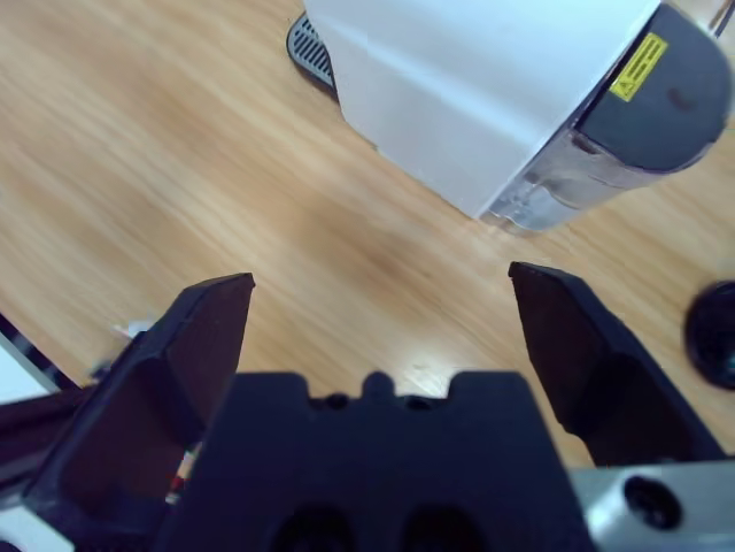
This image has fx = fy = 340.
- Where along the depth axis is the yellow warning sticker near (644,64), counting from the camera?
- roughly 18.3 cm
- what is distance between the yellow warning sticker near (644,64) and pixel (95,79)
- roughly 51.1 cm
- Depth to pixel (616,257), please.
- roughly 34.4 cm
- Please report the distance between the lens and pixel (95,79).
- roughly 37.1 cm
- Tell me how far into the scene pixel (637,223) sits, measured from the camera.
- roughly 34.6 cm
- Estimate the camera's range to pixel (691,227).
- roughly 34.5 cm
